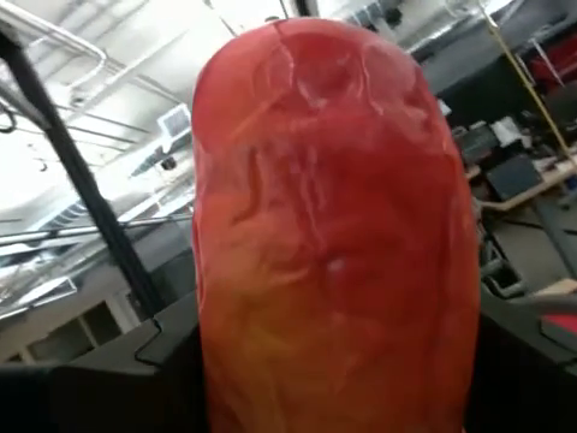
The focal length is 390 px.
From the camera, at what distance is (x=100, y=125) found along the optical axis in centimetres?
377.6

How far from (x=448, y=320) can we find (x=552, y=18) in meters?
5.42

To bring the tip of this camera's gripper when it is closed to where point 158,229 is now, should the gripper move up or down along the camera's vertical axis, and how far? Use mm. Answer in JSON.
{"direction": "down", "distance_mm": 131}

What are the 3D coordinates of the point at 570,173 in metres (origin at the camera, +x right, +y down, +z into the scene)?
(1.436, -0.217, 1.949)

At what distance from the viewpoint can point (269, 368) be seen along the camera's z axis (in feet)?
0.22

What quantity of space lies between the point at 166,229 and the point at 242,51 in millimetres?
4762

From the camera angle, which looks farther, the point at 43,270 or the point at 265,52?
the point at 43,270

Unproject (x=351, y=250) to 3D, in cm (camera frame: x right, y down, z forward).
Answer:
(1.1, 0.6, 6.5)

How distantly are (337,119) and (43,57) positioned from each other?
133.14 inches

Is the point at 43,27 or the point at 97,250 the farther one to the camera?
the point at 97,250

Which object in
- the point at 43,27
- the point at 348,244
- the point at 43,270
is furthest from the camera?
the point at 43,270

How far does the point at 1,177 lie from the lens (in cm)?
346.6

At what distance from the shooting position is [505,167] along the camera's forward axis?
6.725 feet

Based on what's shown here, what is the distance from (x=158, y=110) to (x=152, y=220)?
4.367 feet

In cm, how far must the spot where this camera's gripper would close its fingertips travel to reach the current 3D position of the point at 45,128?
79.5

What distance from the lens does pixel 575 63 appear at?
3.95 metres

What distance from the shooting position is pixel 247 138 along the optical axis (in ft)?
0.23

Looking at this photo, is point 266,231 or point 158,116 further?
point 158,116

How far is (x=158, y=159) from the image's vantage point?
14.332 ft

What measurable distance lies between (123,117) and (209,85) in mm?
4182

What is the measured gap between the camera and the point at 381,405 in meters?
0.07

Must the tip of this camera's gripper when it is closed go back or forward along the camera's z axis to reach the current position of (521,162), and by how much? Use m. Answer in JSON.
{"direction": "forward", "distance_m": 1.922}

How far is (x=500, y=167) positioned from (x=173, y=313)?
7.584 ft

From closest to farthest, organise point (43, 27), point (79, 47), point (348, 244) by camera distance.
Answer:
point (348, 244) → point (43, 27) → point (79, 47)

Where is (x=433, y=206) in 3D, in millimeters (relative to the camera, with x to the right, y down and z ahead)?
(25, -2, 67)

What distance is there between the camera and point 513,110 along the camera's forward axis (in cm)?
410.1

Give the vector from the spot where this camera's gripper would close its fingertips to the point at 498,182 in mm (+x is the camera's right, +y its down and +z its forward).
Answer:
(1113, -202, 1953)
